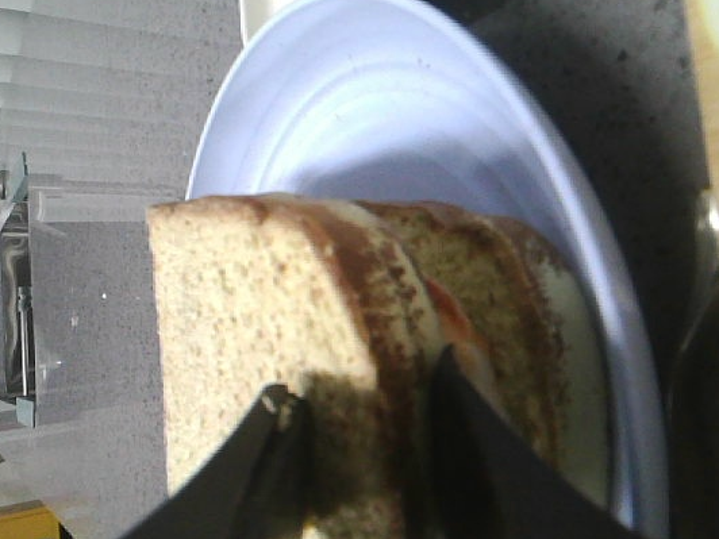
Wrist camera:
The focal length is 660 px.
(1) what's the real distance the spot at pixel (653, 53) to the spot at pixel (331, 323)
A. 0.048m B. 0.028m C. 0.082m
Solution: C. 0.082m
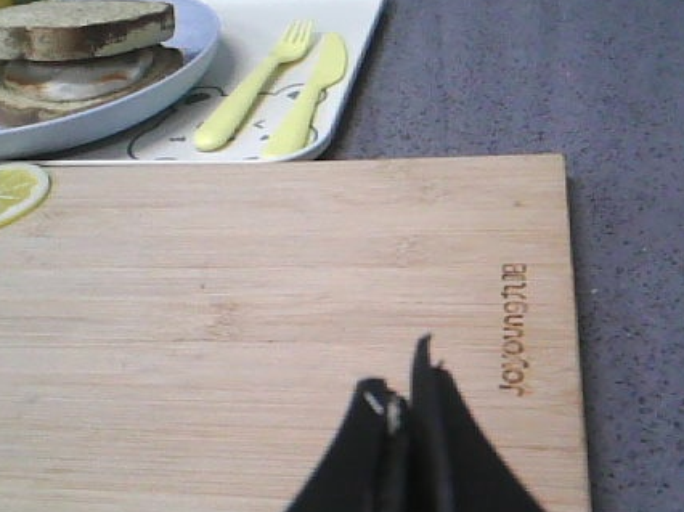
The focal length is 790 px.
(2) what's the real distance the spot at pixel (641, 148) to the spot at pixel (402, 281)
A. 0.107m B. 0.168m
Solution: B. 0.168m
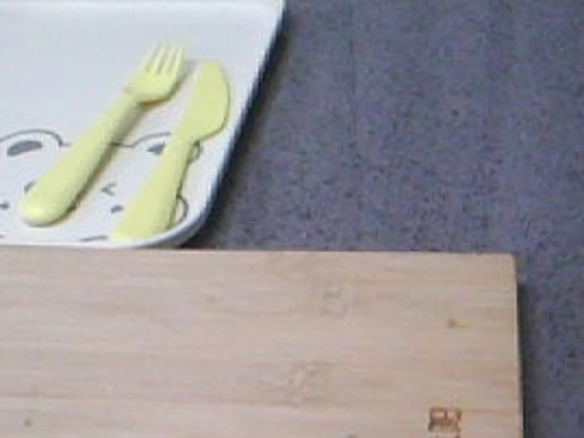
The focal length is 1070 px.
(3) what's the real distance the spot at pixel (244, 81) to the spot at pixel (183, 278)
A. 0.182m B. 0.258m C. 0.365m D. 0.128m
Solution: A. 0.182m
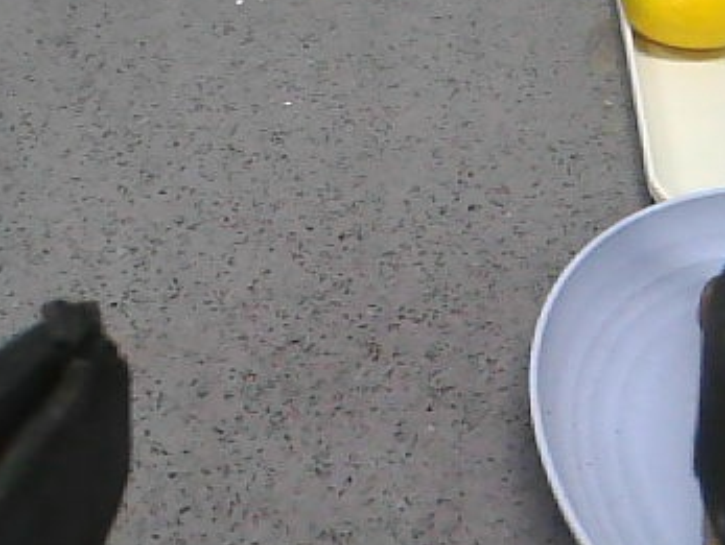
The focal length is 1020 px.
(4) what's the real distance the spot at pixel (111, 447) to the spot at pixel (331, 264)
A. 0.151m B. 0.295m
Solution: B. 0.295m
